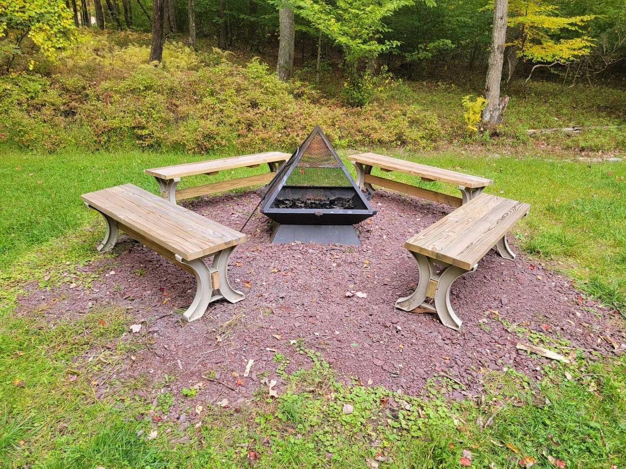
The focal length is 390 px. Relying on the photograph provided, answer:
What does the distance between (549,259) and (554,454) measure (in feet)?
7.78

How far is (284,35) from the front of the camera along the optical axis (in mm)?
10250

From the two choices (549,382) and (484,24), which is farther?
(484,24)

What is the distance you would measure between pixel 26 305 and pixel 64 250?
940 millimetres

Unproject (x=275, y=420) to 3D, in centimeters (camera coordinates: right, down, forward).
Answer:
(-20, 98, 203)

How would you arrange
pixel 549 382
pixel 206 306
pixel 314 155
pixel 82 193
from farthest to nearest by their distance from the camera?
pixel 82 193 > pixel 314 155 > pixel 206 306 > pixel 549 382

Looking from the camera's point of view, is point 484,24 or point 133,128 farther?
point 484,24

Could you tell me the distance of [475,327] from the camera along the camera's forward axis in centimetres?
276

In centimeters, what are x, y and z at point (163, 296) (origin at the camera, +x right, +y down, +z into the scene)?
(-118, 49, 306)

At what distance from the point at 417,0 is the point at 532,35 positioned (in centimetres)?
340

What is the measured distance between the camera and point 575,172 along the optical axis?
657cm

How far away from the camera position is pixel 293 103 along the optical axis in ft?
28.8

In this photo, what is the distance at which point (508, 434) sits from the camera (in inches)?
77.5

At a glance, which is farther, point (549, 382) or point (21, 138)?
point (21, 138)

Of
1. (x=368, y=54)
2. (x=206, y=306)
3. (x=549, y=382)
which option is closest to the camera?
(x=549, y=382)

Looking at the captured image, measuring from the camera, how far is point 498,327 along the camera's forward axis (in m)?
2.77

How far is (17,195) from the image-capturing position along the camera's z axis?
4.75 m

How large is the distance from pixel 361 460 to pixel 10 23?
9386mm

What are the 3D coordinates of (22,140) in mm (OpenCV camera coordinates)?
(-5011, -1618, 6660)

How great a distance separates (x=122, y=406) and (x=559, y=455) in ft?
7.32

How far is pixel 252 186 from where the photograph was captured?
5895 mm

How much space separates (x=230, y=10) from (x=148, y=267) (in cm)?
1529

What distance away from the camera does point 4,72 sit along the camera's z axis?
745 cm
